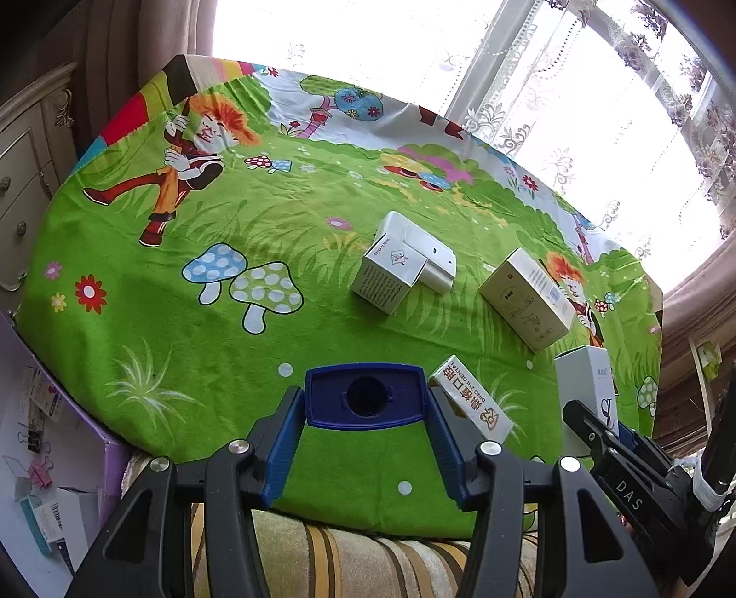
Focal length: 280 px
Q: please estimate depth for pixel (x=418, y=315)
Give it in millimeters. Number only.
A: 239
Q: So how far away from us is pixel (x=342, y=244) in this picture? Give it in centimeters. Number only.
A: 25.7
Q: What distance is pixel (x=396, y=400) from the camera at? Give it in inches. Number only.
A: 4.1
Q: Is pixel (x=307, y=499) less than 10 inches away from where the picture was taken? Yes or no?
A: Yes
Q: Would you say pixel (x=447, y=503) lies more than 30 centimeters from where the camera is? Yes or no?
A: No
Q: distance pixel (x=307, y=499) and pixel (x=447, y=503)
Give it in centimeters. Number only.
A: 9.6
